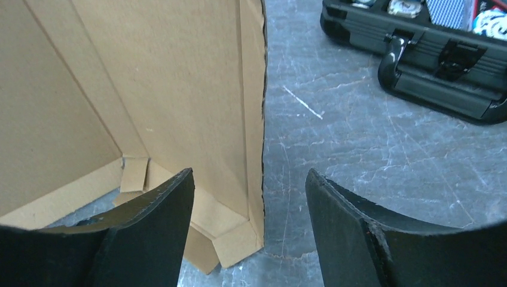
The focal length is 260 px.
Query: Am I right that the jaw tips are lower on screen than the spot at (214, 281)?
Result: No.
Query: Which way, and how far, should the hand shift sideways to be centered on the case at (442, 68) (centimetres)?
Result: Centering the tool tip on the case at (442, 68) calls for a sideways translation of 21.3cm right.
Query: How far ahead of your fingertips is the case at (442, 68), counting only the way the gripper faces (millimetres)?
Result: Along where the gripper points, the separation between its tips and the case at (442, 68) is 163mm.
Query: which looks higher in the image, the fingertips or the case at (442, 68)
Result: The case at (442, 68) is higher in the image.
